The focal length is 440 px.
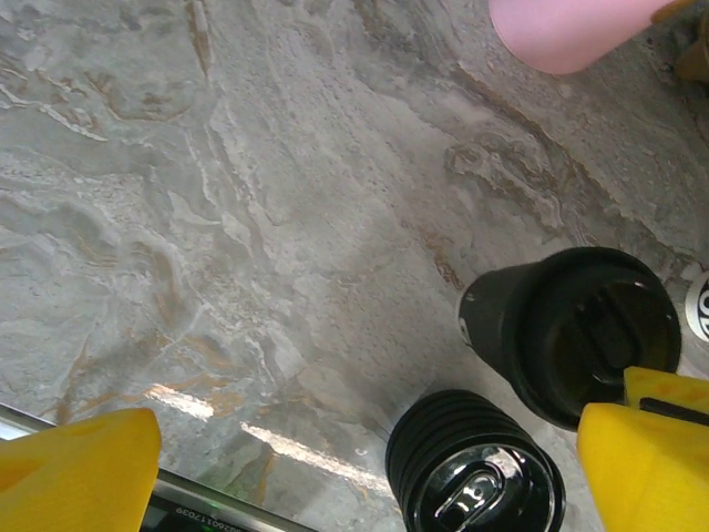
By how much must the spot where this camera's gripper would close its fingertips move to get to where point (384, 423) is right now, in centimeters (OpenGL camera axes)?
(1.6, -7.4, -20.9)

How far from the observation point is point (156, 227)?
27.6 cm

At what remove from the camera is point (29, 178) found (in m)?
0.26

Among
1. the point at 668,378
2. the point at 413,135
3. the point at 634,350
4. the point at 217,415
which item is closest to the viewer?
the point at 668,378

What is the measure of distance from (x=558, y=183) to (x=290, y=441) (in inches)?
10.53

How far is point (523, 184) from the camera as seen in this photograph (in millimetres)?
319

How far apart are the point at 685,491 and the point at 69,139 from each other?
0.33 metres

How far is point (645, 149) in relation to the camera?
33.6 centimetres

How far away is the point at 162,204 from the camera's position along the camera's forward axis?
277mm

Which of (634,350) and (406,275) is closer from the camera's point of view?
(634,350)

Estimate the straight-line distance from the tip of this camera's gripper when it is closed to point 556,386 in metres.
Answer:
0.14

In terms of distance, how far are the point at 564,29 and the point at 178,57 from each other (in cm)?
24.7

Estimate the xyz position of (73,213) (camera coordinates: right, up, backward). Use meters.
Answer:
(-0.178, 0.033, -0.268)

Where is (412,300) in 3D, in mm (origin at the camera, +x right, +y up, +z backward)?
(37, -24, -305)

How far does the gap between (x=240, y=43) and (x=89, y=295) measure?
0.619ft

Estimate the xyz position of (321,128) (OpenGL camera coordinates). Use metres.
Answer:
(-0.026, 0.094, -0.294)

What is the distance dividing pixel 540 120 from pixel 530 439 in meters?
0.22

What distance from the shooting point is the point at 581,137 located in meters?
0.33

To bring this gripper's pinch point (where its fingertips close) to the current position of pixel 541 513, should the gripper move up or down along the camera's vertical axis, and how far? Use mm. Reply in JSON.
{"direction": "down", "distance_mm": 105}

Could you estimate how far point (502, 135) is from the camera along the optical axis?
0.32m

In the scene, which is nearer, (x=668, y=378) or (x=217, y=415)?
(x=668, y=378)

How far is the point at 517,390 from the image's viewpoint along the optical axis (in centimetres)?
20.2

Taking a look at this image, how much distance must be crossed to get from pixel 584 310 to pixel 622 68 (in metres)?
0.25

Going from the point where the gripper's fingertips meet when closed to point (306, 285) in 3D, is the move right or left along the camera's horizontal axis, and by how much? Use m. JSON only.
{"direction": "left", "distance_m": 0.037}

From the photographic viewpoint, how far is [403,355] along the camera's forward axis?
0.998ft

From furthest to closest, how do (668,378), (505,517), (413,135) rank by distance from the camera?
(413,135) > (505,517) > (668,378)

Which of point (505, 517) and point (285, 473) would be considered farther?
point (285, 473)
